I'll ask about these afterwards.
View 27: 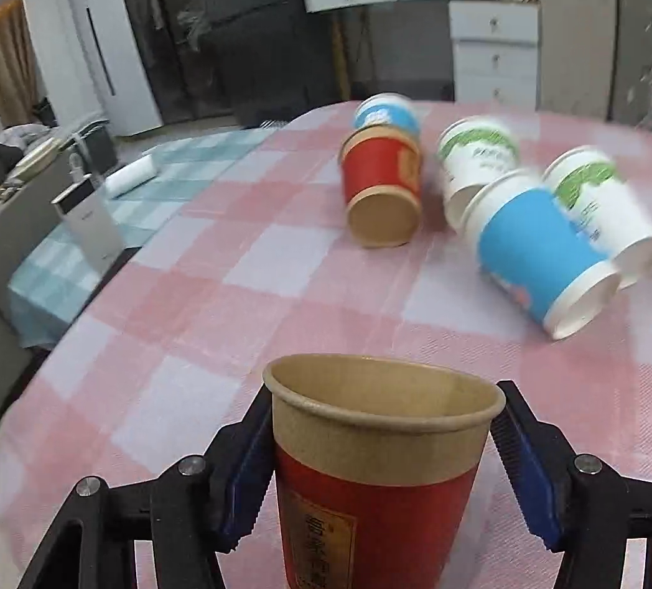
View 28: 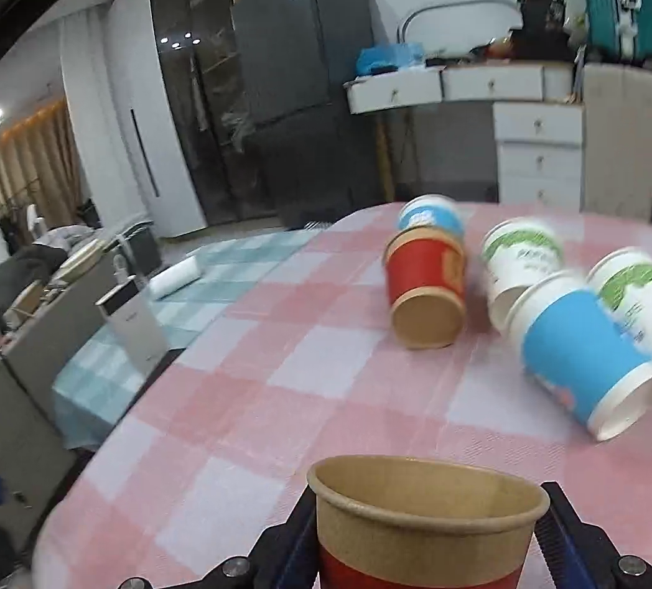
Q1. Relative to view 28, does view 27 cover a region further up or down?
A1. down

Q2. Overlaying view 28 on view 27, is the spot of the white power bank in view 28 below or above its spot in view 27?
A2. below

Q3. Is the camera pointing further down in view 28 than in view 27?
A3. no

